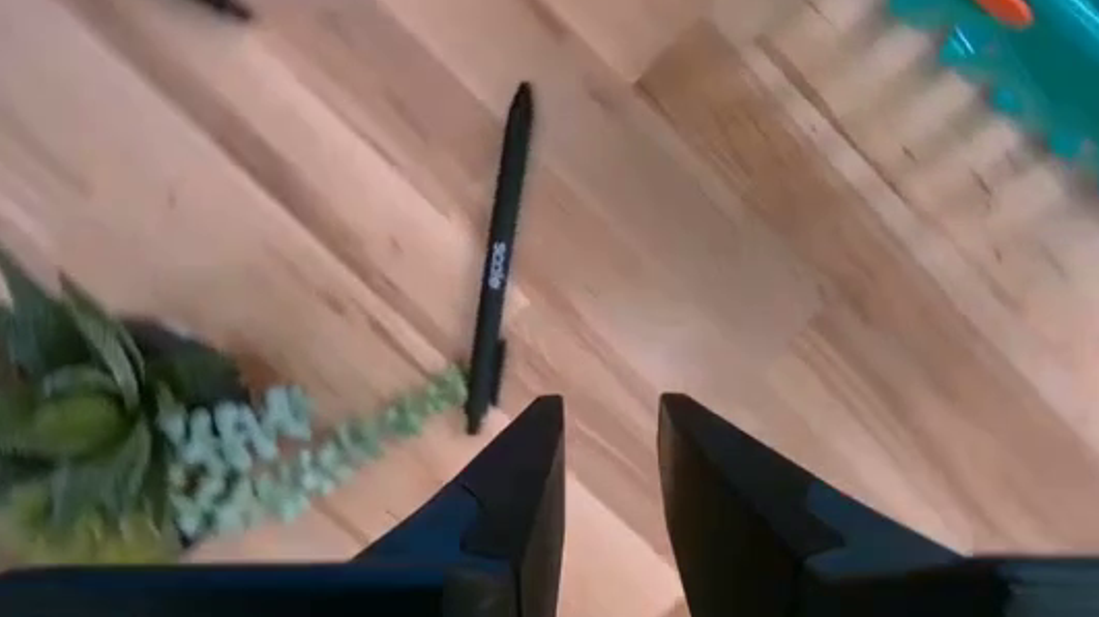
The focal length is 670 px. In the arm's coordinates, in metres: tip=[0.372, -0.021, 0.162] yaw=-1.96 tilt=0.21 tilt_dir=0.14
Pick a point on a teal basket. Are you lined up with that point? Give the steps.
Teal basket: at (1091, 75)
Spot straight below the gripper: (625, 277)
Offset right in the picture ≈ 0.114 m
Offset up in the picture ≈ 0.065 m
Picture right, in the arm's axes = (cos(yaw), sin(yaw)) = (cos(-1.96), sin(-1.96)) = (-0.379, -0.925)
Picture up, in the arm's axes = (-sin(yaw), cos(yaw)) = (0.925, -0.379)
Move = offset right × picture right + offset up × picture up = 0.114 × (-0.379, -0.925) + 0.065 × (0.925, -0.379) = (0.017, -0.130) m
Target = tip + move = (0.372, -0.021) + (0.017, -0.130) = (0.389, -0.151) m
Distance to move = √(0.017² + (-0.130)²) = 0.131 m
Lined up (within 0.02 m)? 0.131 ≥ 0.02, so no
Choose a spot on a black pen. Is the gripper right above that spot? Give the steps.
Black pen: at (489, 346)
Spot straight below the gripper: (625, 277)
Offset right in the picture ≈ -0.055 m
Offset up in the picture ≈ -0.029 m
Picture right, in the arm's axes = (cos(yaw), sin(yaw)) = (cos(-1.96), sin(-1.96)) = (-0.379, -0.925)
Picture up, in the arm's axes = (-sin(yaw), cos(yaw)) = (0.925, -0.379)
Move = offset right × picture right + offset up × picture up = -0.055 × (-0.379, -0.925) + (-0.029) × (0.925, -0.379) = (-0.006, 0.062) m
Target = tip + move = (0.372, -0.021) + (-0.006, 0.062) = (0.366, 0.041) m
Distance to move = √((-0.006)² + 0.062²) = 0.062 m
Lined up (within 0.02 m)? 0.062 ≥ 0.02, so no
